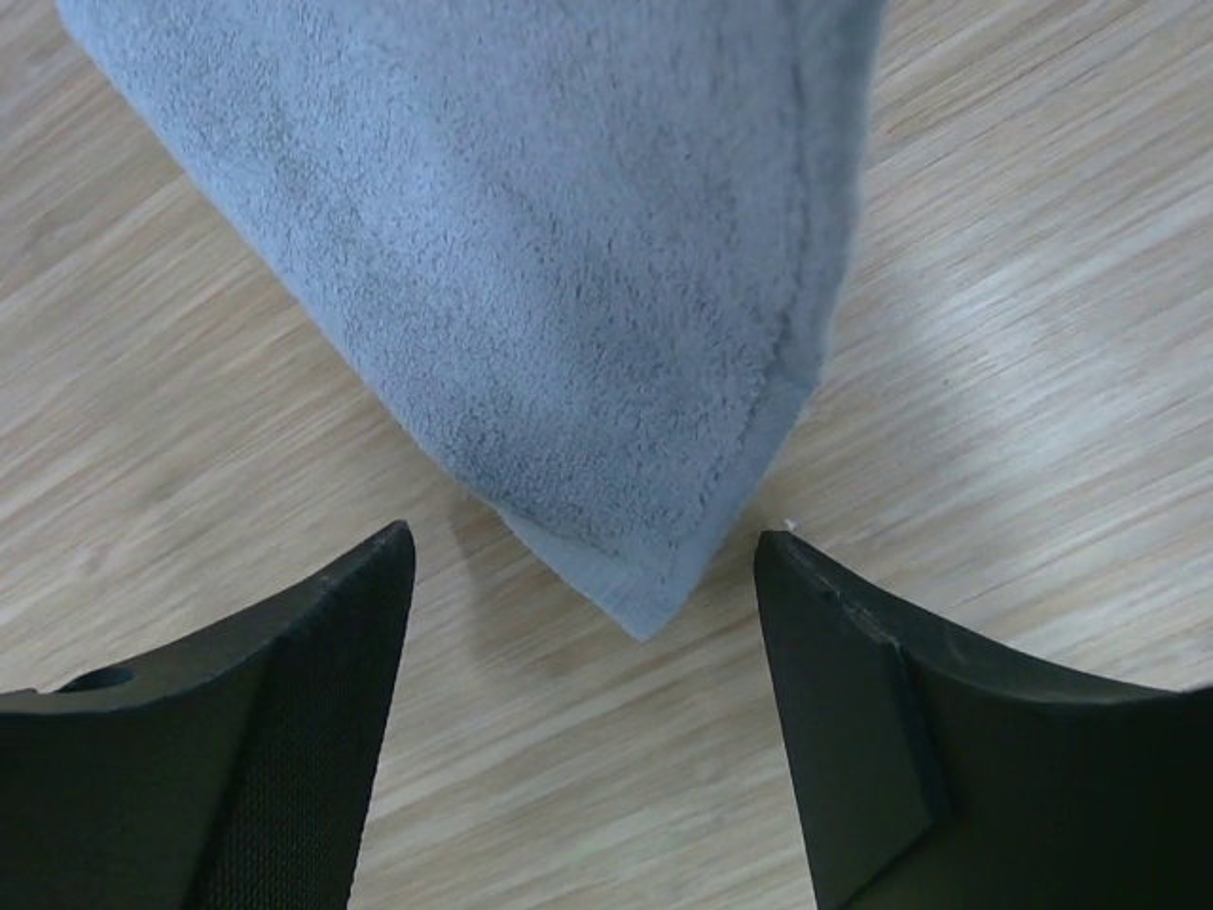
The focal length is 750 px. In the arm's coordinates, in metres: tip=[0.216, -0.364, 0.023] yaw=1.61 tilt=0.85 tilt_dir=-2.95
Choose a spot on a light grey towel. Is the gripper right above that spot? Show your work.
Light grey towel: pixel (561, 218)
Going straight down, the gripper lands at: (595, 546)
Gap right in the image ≈ -0.004 m
Gap up in the image ≈ 0.065 m
Image right, in the arm's axes = (cos(yaw), sin(yaw)) = (cos(1.61), sin(1.61)) = (-0.039, 0.999)
Image up, in the arm's axes = (-sin(yaw), cos(yaw)) = (-0.999, -0.039)
Move = gap right * image right + gap up * image up = -0.004 * (-0.039, 0.999) + 0.065 * (-0.999, -0.039) = (-0.065, -0.007) m
New position = tip + move = (0.216, -0.364) + (-0.065, -0.007) = (0.151, -0.371) m
Length of the move = sqrt((-0.065)^2 + (-0.007)^2) = 0.065 m
Lined up (within 0.02 m)? 0.065 >= 0.02, so no
